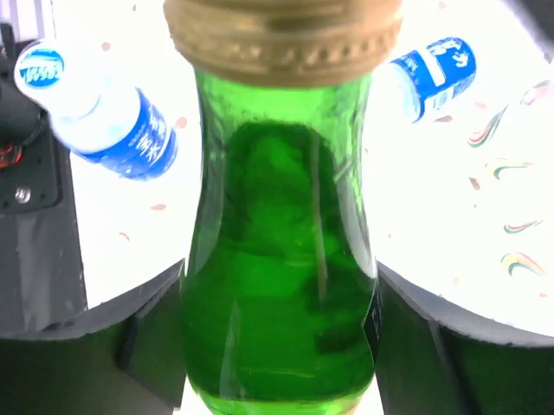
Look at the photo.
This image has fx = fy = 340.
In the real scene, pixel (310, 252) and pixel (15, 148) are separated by 16.5 inches, point to point.
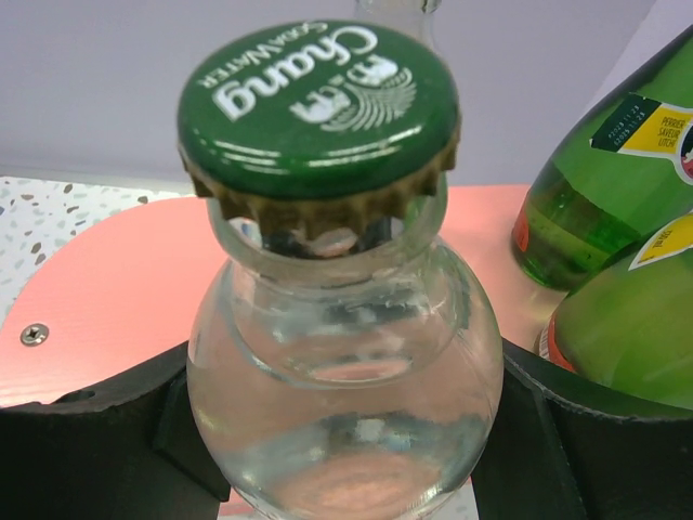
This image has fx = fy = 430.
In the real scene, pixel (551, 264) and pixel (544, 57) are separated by 15.9 inches, point to point.
